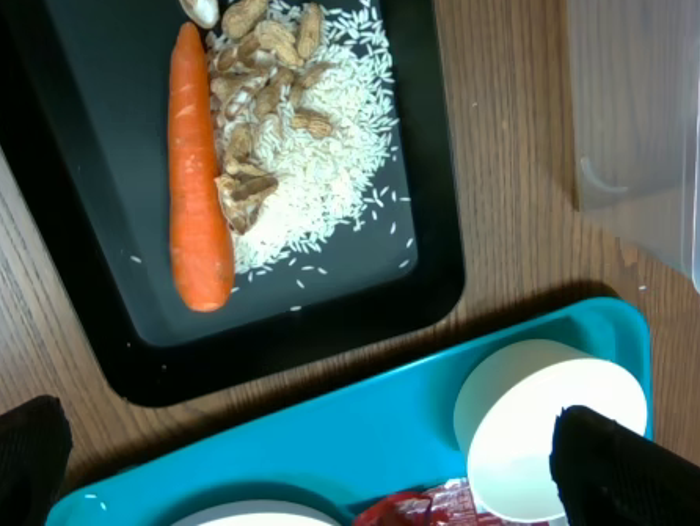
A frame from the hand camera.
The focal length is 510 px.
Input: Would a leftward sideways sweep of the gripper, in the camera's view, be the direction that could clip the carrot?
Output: yes
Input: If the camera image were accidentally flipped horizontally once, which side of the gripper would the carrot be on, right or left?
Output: right
